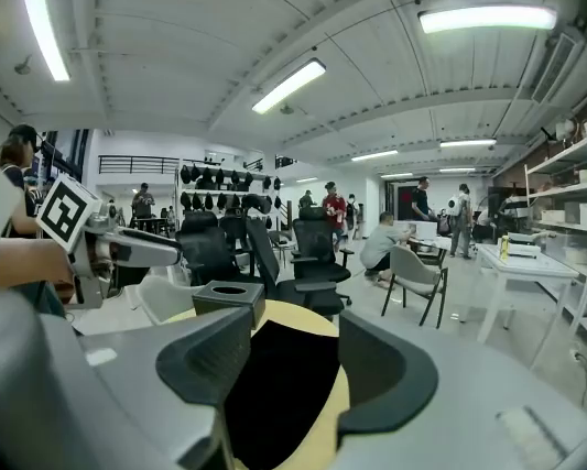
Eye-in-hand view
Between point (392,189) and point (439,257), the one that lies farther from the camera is point (392,189).
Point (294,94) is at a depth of 208 cm.
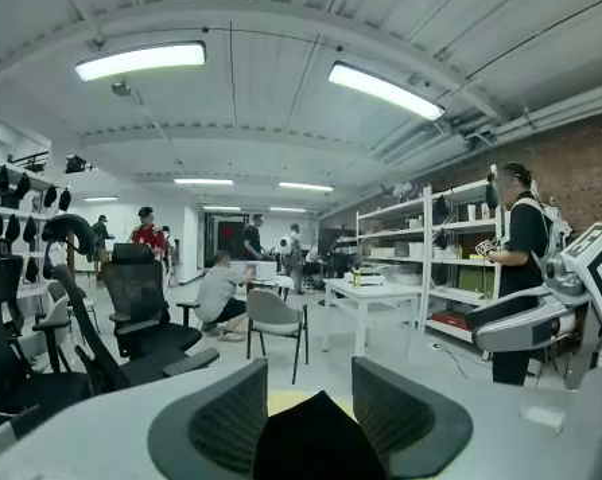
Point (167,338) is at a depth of 120 cm.
